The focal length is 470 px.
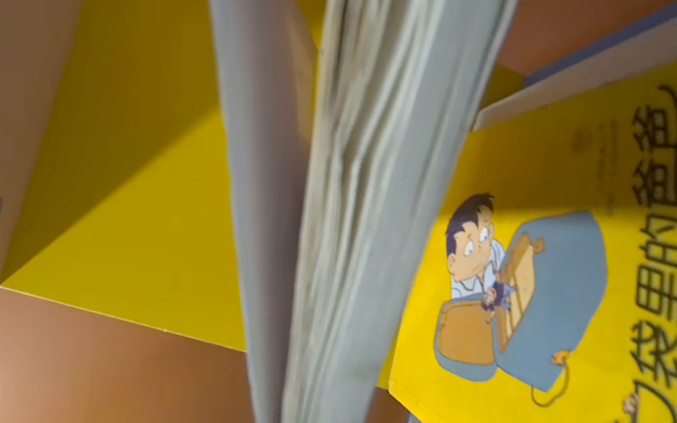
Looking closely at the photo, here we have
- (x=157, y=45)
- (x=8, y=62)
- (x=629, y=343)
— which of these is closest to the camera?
(x=629, y=343)

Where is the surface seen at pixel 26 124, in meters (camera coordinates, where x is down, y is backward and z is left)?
(-0.036, -0.205, 0.140)

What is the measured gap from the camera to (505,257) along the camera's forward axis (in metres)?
0.213

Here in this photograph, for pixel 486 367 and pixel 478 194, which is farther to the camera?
pixel 478 194

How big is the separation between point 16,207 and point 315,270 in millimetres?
210

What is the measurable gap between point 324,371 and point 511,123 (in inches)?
7.59

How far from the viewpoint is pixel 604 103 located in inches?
7.05

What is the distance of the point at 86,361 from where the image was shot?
0.532 meters

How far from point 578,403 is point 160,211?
0.202 m

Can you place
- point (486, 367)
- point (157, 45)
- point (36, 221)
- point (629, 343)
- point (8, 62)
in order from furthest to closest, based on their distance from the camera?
1. point (157, 45)
2. point (36, 221)
3. point (486, 367)
4. point (8, 62)
5. point (629, 343)

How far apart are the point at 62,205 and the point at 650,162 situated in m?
0.246

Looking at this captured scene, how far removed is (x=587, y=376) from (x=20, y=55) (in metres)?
0.234

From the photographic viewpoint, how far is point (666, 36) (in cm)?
17.5

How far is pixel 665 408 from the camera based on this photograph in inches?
5.17

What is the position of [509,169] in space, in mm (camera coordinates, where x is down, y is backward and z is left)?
(-17, -226, -77)

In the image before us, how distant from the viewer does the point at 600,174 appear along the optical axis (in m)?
0.174

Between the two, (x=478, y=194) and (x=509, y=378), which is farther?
(x=478, y=194)

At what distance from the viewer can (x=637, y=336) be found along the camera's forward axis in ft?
0.474

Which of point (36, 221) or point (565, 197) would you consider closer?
point (565, 197)

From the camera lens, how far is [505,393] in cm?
19.0

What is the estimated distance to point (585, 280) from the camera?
0.552 feet

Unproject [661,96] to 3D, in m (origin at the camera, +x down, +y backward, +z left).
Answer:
(-0.032, -0.156, -0.097)

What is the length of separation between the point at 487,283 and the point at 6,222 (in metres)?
0.223
